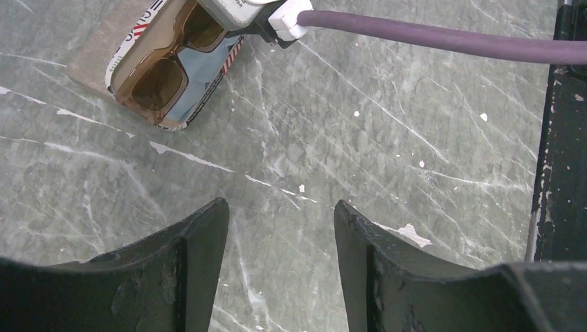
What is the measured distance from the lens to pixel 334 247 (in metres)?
0.314

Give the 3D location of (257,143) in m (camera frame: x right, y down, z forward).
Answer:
(-0.040, -0.028, 0.339)

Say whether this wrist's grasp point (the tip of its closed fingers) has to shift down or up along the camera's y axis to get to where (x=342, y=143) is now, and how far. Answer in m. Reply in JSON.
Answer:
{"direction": "up", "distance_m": 0.046}

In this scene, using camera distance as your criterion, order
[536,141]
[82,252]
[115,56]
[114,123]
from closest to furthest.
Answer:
[115,56] → [82,252] → [114,123] → [536,141]

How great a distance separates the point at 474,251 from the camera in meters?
0.321

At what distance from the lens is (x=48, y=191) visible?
311 mm

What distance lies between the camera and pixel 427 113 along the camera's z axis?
1.188ft

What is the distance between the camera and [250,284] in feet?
0.981

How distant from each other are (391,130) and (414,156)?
0.041m

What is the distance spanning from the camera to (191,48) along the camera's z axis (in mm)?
287

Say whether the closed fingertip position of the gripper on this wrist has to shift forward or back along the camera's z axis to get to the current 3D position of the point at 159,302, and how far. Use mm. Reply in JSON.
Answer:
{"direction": "back", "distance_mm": 77}

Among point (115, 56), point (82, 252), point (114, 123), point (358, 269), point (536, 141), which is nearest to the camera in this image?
point (358, 269)

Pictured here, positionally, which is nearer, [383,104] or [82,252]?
[82,252]

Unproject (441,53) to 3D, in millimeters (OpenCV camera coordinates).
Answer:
(194, -149, 387)

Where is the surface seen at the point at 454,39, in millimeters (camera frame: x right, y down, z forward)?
(60, -47, 110)

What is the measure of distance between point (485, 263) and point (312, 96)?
267 millimetres

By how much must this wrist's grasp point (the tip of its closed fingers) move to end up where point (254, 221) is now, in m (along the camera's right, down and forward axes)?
(-0.034, 0.039, 0.167)

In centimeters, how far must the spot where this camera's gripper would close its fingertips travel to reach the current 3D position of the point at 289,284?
18.2

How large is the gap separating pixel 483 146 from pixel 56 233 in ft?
1.577

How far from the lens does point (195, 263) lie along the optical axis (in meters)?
0.098

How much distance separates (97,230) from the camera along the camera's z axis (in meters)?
0.304

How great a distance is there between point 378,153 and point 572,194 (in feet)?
0.759

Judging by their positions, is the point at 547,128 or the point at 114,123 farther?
the point at 547,128

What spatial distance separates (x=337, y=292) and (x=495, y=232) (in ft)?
0.621

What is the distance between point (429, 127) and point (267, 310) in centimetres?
27.5

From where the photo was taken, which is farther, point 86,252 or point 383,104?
point 383,104

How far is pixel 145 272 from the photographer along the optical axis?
65 millimetres
